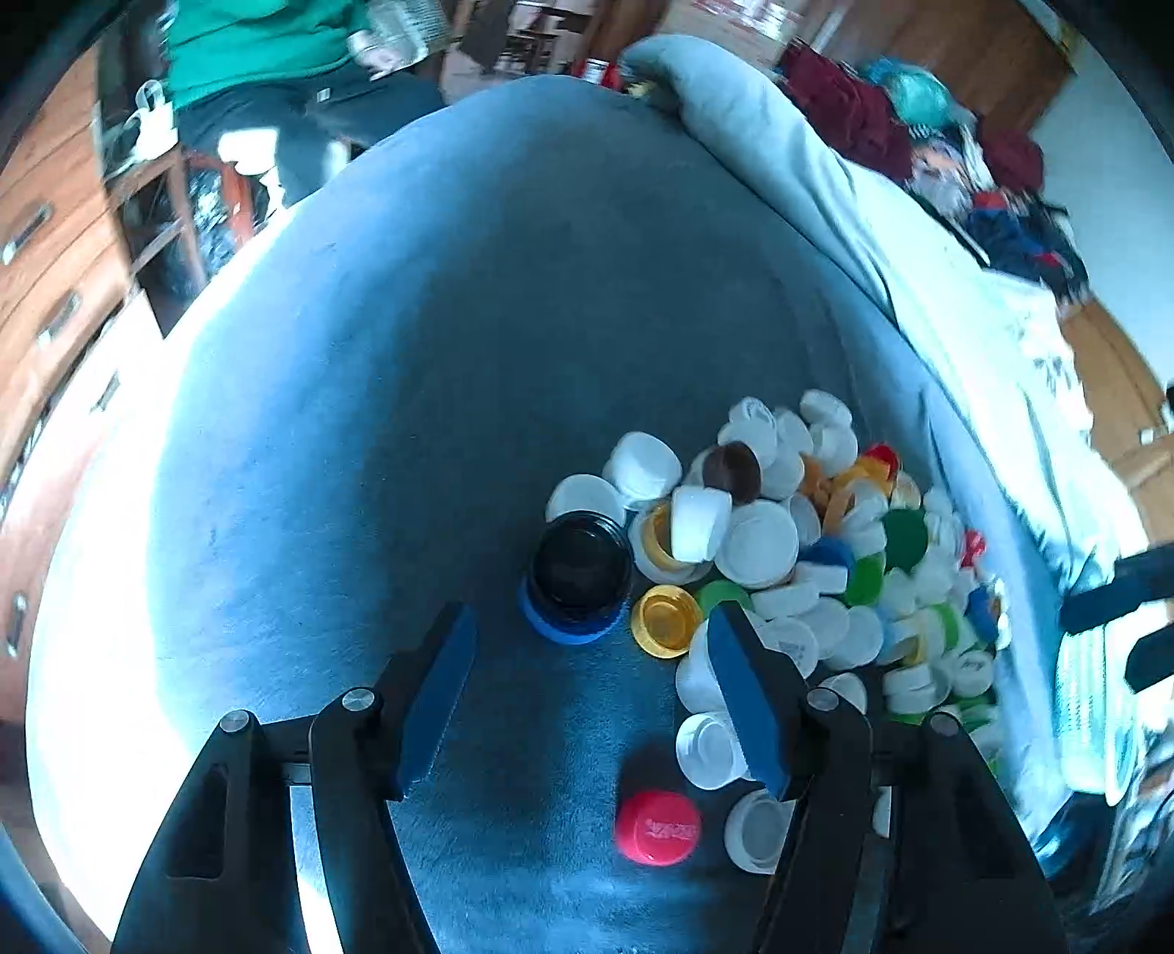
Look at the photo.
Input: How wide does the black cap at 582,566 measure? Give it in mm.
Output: Probably around 38 millimetres.
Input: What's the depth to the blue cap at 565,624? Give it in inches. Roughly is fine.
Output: Its depth is about 6 inches.
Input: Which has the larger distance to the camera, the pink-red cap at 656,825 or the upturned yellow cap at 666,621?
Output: The upturned yellow cap is more distant.
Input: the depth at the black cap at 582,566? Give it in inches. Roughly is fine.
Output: Around 6 inches.
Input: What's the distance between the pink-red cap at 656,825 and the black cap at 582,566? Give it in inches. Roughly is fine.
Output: The distance is about 4 inches.
